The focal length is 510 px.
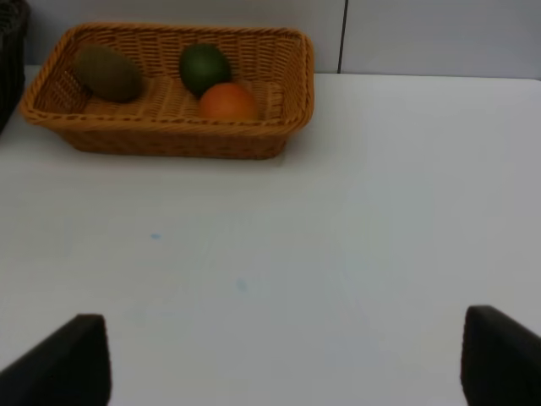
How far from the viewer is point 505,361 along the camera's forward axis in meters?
0.10

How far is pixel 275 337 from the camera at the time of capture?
1.349 feet

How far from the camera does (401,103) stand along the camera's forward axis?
628 millimetres

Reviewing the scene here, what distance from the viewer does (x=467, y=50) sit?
0.64 meters

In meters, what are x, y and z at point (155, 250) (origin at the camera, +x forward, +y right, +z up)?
(0.473, -0.106, -0.041)

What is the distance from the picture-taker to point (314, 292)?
0.44 m

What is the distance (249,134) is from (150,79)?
0.23m

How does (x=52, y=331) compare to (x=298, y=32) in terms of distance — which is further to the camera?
(x=298, y=32)

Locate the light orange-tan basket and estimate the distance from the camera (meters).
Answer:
(170, 127), 0.489 meters

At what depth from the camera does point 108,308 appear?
0.43 m

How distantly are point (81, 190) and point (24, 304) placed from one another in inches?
5.35

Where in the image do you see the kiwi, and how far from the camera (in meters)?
(106, 74), 0.576 meters

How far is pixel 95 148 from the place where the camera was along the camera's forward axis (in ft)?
1.80

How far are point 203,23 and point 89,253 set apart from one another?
1.063 feet

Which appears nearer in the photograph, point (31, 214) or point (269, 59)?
point (31, 214)

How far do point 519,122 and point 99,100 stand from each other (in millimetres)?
496

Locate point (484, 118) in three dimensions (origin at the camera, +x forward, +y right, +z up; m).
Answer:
(0.606, 0.253, 0.104)

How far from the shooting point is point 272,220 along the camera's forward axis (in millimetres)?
498

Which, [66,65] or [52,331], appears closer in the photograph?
[52,331]
